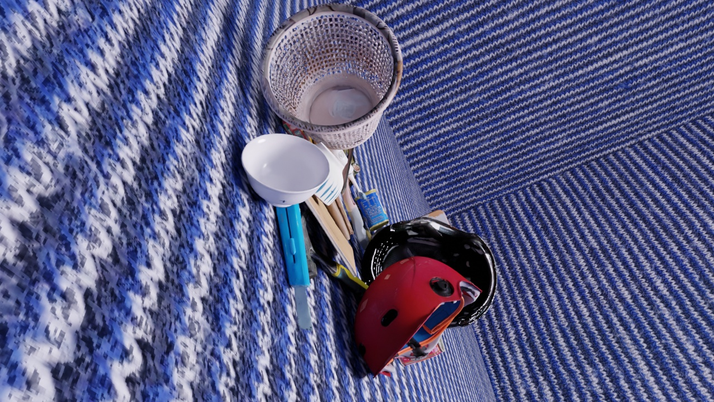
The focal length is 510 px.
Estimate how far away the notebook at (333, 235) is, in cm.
85.6
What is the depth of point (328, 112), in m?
1.074
